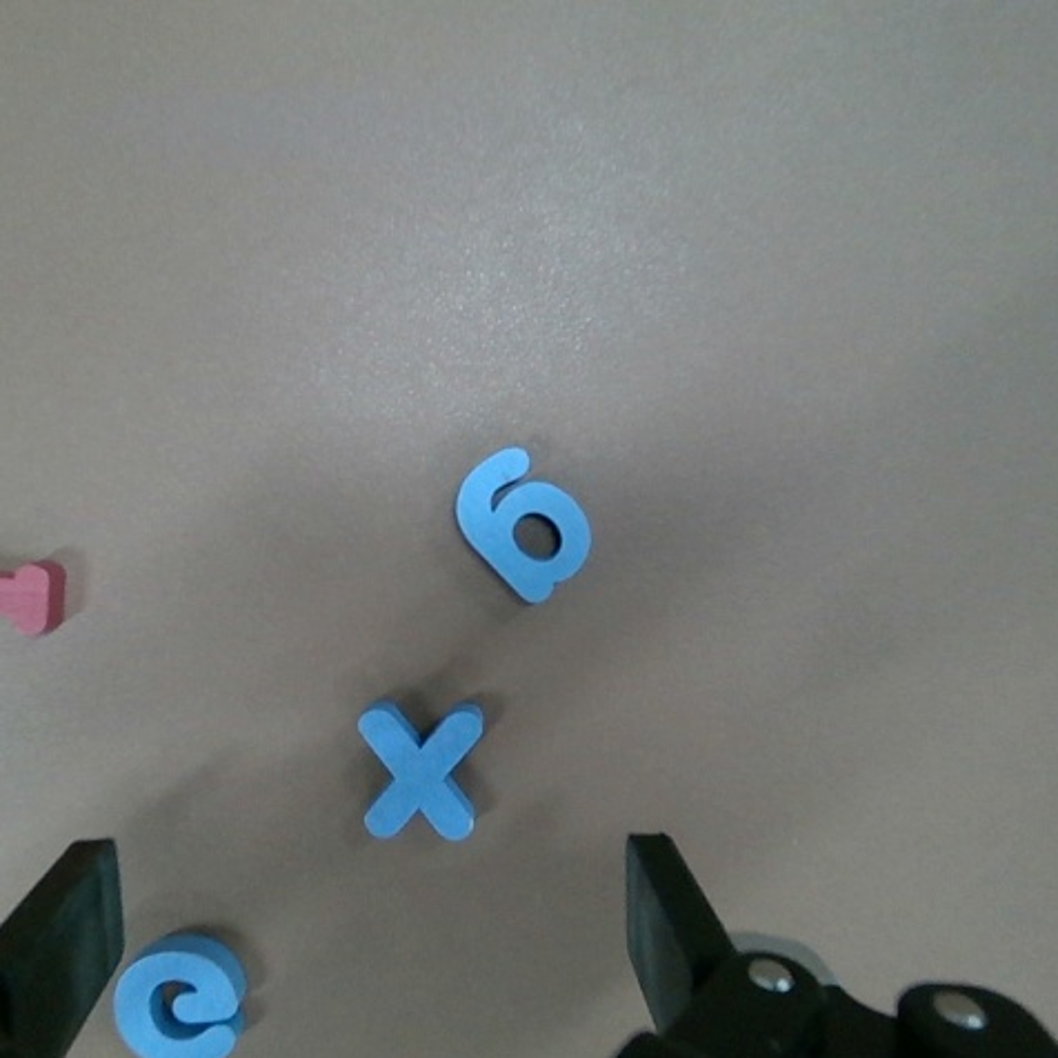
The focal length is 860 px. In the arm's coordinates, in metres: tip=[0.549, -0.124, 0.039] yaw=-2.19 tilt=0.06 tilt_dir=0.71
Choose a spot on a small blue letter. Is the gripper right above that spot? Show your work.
Small blue letter: at (487, 523)
Spot straight below the gripper: (393, 775)
Error right in the image: about 0.022 m
Error up in the image: about 0.059 m
Image right, in the arm's axes = (cos(yaw), sin(yaw)) = (cos(-2.19), sin(-2.19)) = (-0.580, -0.814)
Image up, in the arm's axes = (-sin(yaw), cos(yaw)) = (0.814, -0.580)
Move = error right * image right + error up * image up = 0.022 * (-0.580, -0.814) + 0.059 * (0.814, -0.580) = (0.035, -0.052) m
Target = tip + move = (0.549, -0.124) + (0.035, -0.052) = (0.584, -0.176) m
Distance to move = sqrt(0.035^2 + (-0.052)^2) = 0.063 m
Lined up (within 0.02 m)? 0.063 >= 0.02, so no
